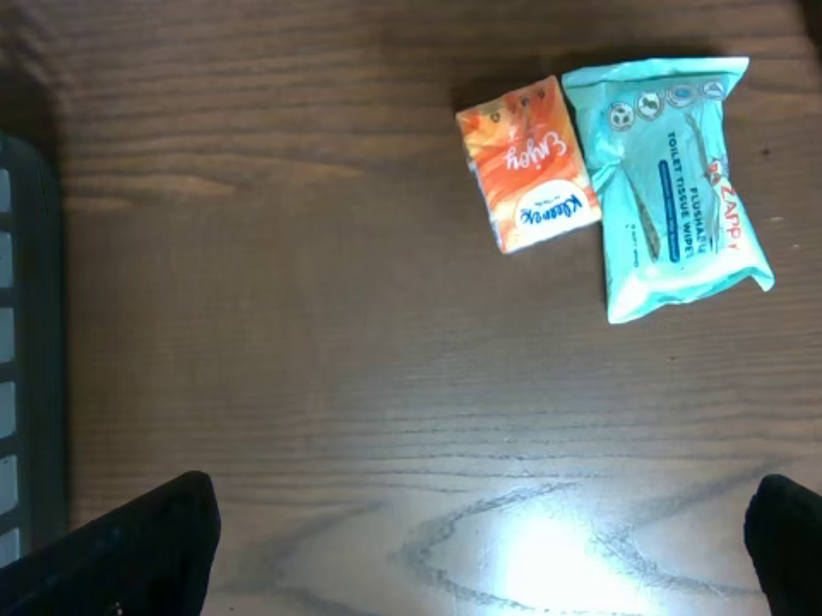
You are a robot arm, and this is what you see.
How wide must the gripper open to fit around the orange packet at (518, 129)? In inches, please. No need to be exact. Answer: 2 inches
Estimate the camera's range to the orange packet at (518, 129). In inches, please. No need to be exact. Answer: 11 inches
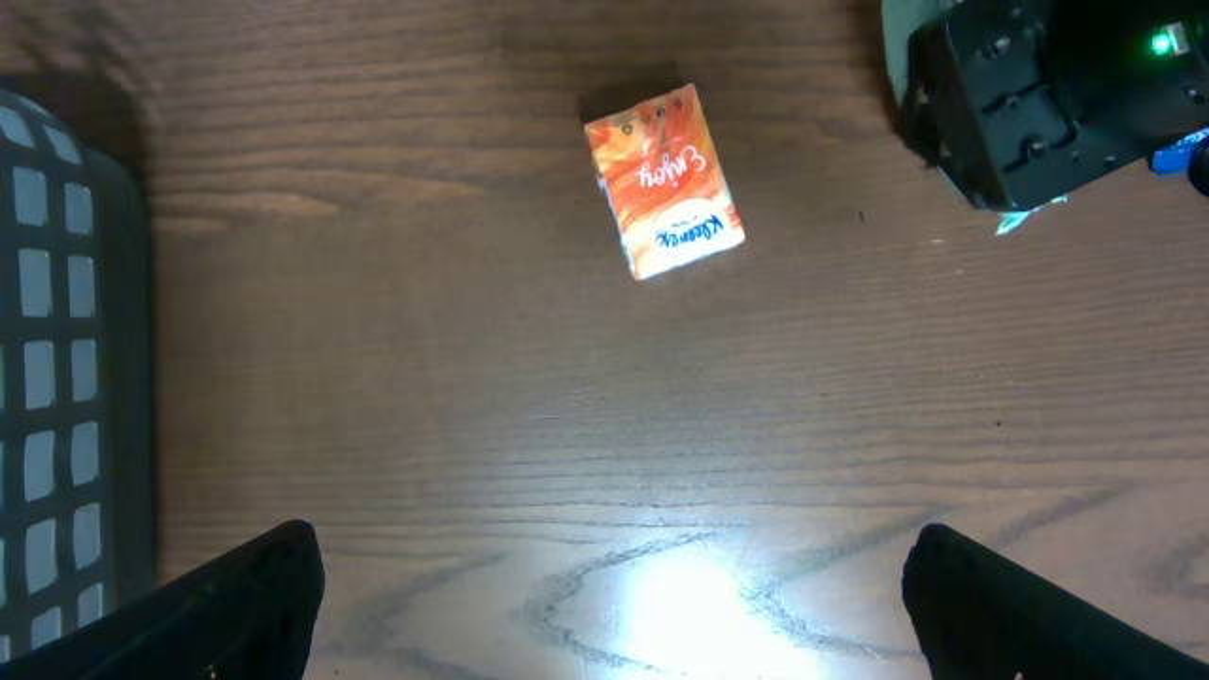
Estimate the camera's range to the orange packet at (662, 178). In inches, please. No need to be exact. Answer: 11 inches
